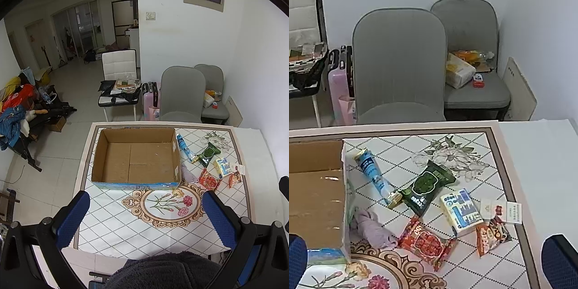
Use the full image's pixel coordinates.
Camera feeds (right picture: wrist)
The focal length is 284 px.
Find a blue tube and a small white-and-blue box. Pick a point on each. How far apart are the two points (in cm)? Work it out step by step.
Blue tube: pixel (376, 176), depth ≈ 66.5 cm
Small white-and-blue box: pixel (463, 211), depth ≈ 60.5 cm
Offset across the image ≈ 21.1 cm
Depth offset = 66.5 - 60.5 = 6.0 cm
Total distance = √(offset across the image² + depth offset²) = √(21.1² + 6.0²) = 21.9 cm
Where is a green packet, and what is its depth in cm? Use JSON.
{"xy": [428, 186], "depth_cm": 65.0}
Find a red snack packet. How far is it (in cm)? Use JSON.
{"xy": [426, 243], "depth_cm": 57.5}
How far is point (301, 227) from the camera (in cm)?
58.5
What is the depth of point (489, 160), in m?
0.753
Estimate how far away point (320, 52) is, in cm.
143.9
